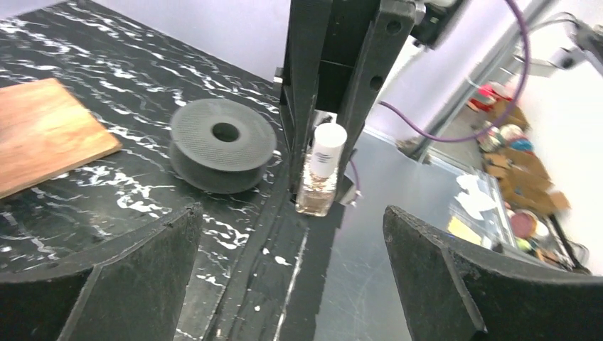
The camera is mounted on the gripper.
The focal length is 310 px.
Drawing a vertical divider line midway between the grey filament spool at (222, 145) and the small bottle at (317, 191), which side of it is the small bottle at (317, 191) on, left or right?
right

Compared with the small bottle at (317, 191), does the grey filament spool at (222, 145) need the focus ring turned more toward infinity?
yes

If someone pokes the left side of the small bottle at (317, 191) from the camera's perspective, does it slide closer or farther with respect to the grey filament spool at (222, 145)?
farther

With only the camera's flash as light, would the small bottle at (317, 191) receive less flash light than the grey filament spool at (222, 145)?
no

